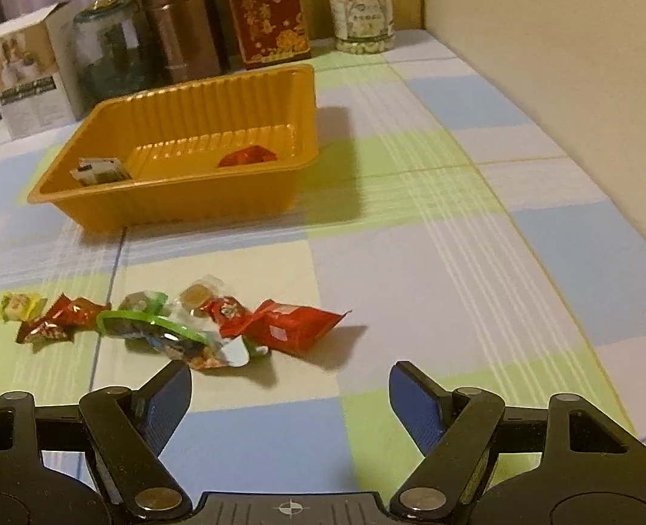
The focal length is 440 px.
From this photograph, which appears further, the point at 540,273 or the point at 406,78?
the point at 406,78

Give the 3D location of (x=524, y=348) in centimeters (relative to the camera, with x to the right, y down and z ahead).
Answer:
(13.5, 5.7, 27.7)

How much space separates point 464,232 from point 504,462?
0.205 metres

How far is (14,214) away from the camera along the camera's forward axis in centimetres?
45.1

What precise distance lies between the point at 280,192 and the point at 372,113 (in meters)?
0.210

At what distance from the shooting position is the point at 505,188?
0.397m

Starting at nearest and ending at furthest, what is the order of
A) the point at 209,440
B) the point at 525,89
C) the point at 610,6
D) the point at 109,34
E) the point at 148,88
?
the point at 209,440 → the point at 610,6 → the point at 525,89 → the point at 109,34 → the point at 148,88

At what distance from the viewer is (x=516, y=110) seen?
1.656ft

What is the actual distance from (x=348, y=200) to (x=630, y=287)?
0.258 m

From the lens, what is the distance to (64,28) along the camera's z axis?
0.551 m

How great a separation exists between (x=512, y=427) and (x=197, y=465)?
0.211 metres

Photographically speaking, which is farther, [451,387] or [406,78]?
[406,78]

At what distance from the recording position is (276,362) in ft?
0.948

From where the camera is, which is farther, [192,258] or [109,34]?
[109,34]

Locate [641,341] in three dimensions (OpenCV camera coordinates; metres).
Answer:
(0.233, 0.057, 0.265)

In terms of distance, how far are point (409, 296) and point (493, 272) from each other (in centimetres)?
7.1

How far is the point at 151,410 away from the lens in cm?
9.4

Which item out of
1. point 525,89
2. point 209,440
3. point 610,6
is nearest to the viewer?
point 209,440

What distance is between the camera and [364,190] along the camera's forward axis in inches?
16.29

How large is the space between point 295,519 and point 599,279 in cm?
34.0

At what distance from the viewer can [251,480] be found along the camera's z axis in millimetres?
233

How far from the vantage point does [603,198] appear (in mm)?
376

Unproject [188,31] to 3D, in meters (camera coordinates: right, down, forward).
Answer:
(-0.197, -0.346, 0.590)
